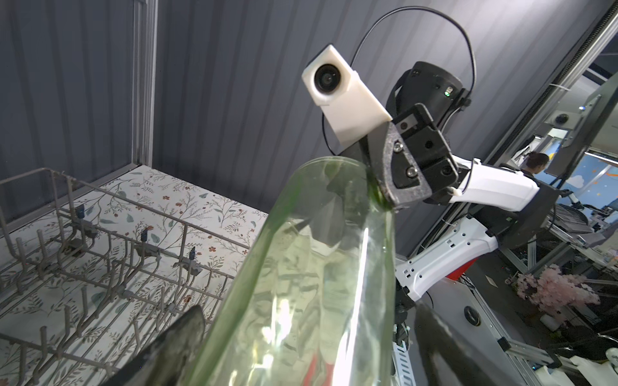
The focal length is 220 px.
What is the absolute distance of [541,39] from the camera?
52.0cm

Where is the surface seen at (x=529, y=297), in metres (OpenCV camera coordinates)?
(2.364, 1.047, 2.324)

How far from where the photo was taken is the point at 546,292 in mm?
2169

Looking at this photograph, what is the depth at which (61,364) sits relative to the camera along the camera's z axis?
0.962 ft

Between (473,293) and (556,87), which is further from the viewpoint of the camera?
(473,293)

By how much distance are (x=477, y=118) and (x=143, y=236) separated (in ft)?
2.781

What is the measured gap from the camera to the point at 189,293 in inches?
17.00

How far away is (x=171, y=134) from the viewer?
67.9 cm

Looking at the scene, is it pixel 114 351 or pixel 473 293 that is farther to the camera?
pixel 473 293

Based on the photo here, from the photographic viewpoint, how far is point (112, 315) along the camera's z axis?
1.170 feet

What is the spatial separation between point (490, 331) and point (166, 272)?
944 mm

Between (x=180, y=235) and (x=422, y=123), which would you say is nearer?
(x=422, y=123)

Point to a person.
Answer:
[534,162]

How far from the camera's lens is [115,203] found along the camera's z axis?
529mm

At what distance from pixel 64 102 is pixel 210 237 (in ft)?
1.289

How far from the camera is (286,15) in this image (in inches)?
20.67

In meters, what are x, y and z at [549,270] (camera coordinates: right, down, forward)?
(2.499, 0.747, 2.249)

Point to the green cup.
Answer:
(300,284)

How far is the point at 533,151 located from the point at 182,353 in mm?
883
